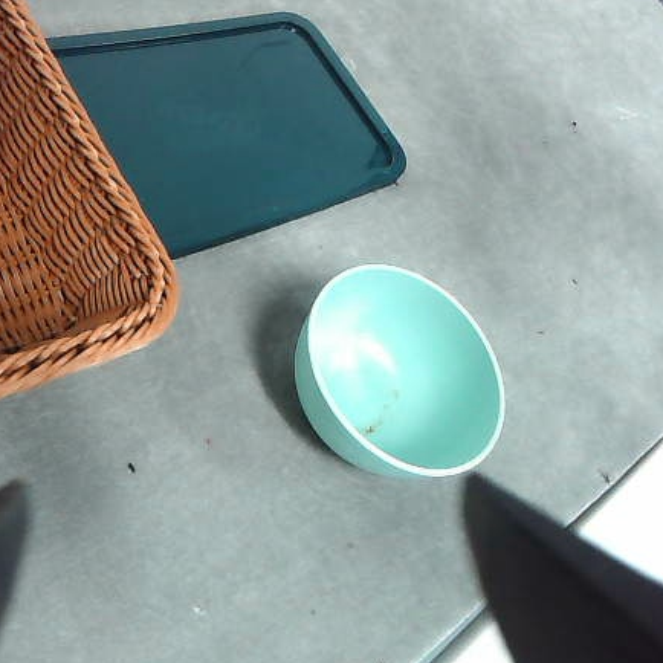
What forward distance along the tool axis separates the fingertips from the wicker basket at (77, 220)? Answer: The approach-axis offset between the TCP and the wicker basket at (77, 220) is 0.233 meters.
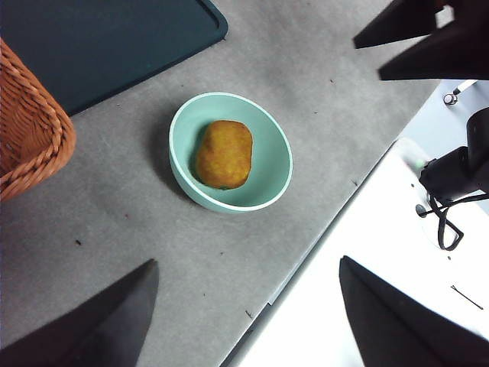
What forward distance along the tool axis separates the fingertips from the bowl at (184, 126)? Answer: The approach-axis offset between the TCP and the bowl at (184, 126) is 0.224 meters.
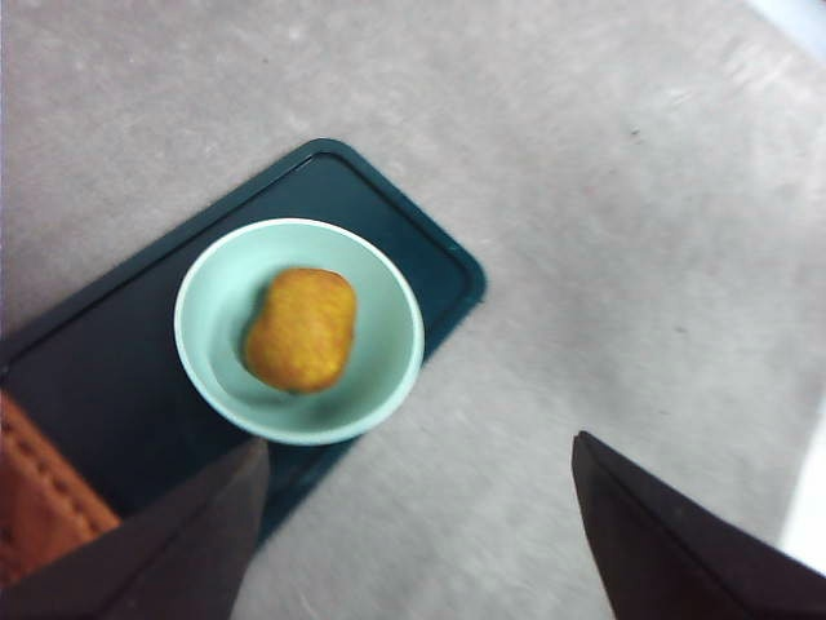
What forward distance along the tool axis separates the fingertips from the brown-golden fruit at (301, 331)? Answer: The approach-axis offset between the TCP and the brown-golden fruit at (301, 331) is 0.176 meters.
